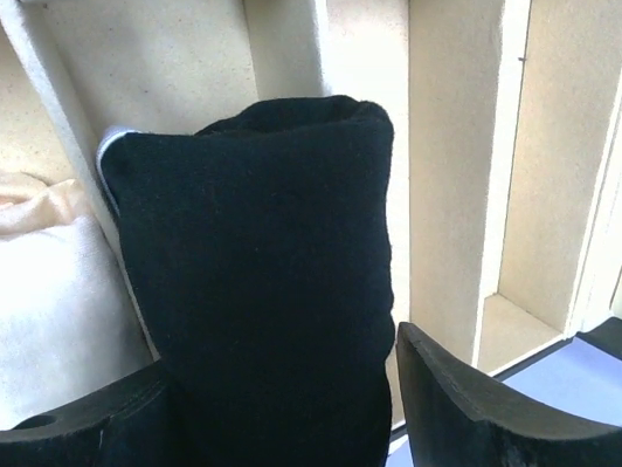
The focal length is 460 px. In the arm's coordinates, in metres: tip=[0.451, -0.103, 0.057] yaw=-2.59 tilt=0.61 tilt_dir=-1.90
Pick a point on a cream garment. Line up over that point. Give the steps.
Cream garment: at (46, 329)
Spot straight below the gripper: (309, 333)
Offset right in the image ≈ -0.067 m
Offset up in the image ≈ 0.032 m
Image right, in the arm's axes = (cos(yaw), sin(yaw)) = (cos(-2.59), sin(-2.59)) = (-0.852, -0.524)
Image up, in the arm's axes = (-sin(yaw), cos(yaw)) = (0.524, -0.852)
Move = offset right * image right + offset up * image up = -0.067 * (-0.852, -0.524) + 0.032 * (0.524, -0.852) = (0.074, 0.008) m
Target = tip + move = (0.451, -0.103) + (0.074, 0.008) = (0.525, -0.095) m
Distance to move = sqrt(0.074^2 + 0.008^2) = 0.074 m
Lined up to begin with (within 0.02 m)? 0.074 >= 0.02, so no
